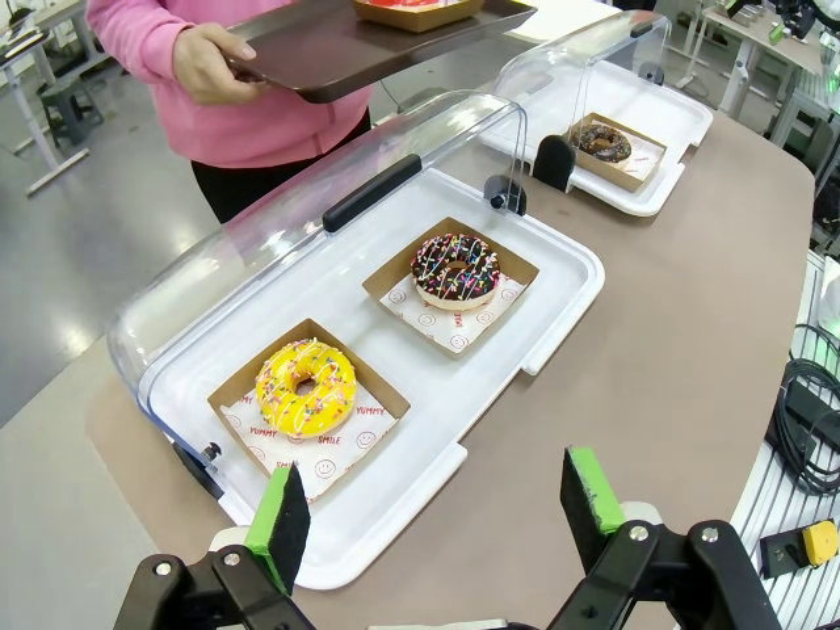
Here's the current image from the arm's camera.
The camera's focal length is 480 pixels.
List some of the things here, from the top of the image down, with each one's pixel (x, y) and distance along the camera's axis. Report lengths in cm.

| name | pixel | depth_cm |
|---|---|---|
| clear plastic lid | [601, 68] | 85.4 |
| gray stool | [70, 108] | 228.5 |
| white tray | [663, 114] | 76.3 |
| chocolate donut | [604, 142] | 65.2 |
| cardboard box | [647, 154] | 66.1 |
| chocolate donut | [449, 271] | 48.5 |
| clear plastic lid | [223, 271] | 30.8 |
| cardboard box | [385, 278] | 50.3 |
| cardboard box | [242, 382] | 43.4 |
| yellow donut | [331, 402] | 40.5 |
| black cable | [815, 478] | 49.7 |
| white tray | [362, 513] | 38.0 |

